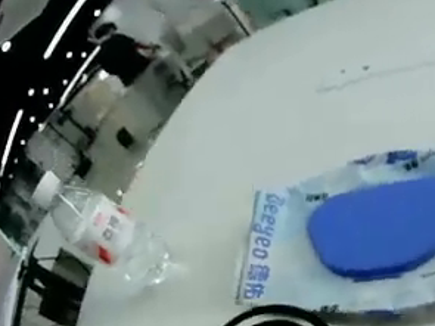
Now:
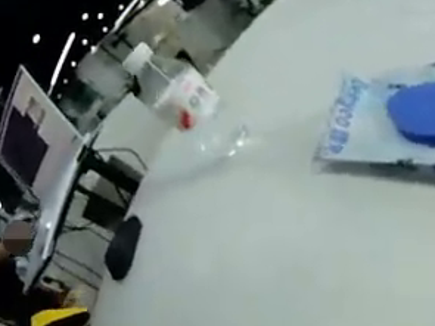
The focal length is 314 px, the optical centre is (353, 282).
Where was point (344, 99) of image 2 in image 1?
[259, 224]
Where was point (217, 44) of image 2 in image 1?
[154, 121]
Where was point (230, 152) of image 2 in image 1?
[156, 280]
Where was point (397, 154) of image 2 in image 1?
[322, 296]
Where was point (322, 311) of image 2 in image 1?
out of view
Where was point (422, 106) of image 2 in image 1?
[347, 227]
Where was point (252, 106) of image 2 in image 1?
[175, 220]
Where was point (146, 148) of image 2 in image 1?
hidden
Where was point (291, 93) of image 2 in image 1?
[211, 205]
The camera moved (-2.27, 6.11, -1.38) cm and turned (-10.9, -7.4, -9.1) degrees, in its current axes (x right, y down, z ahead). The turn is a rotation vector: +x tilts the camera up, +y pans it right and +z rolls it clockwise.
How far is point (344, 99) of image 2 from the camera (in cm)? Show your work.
In image 1: (259, 224)
Lens distortion: too large to triangulate
Depth: about 23.8 cm
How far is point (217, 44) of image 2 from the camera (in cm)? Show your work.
In image 1: (154, 121)
Lens distortion: too large to triangulate
Depth: about 268.3 cm
